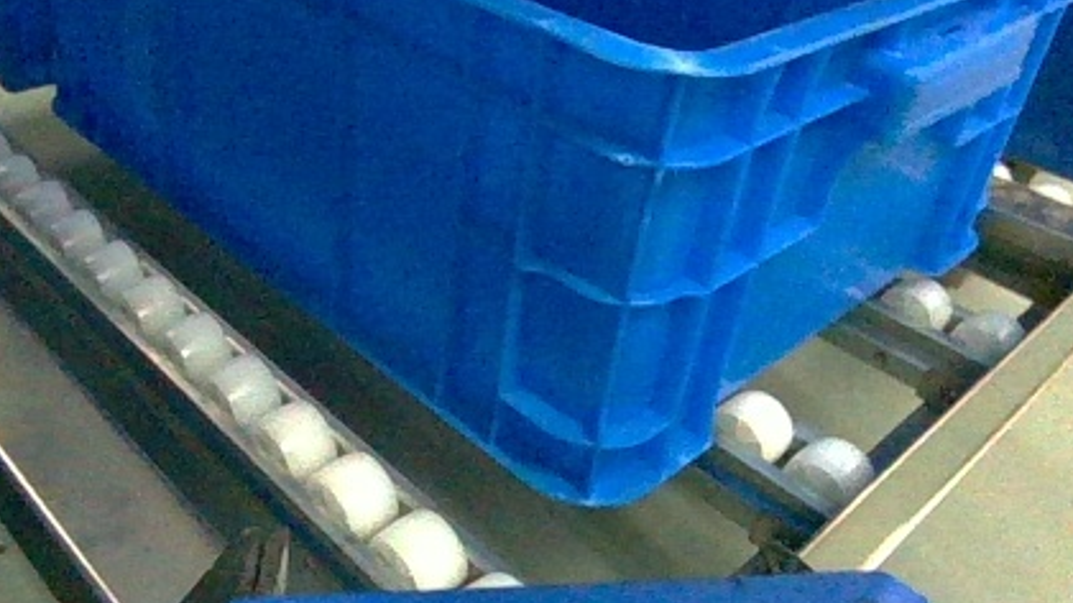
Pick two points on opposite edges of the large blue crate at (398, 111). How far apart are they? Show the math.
Physical span ≈ 48.3 cm
Endpoints: (59, 38), (975, 237)
Span in pixels = √((975 - 59)² + (237 - 38)²) = 937 px
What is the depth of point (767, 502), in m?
0.410
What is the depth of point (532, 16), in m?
0.287
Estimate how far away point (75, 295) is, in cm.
49.1
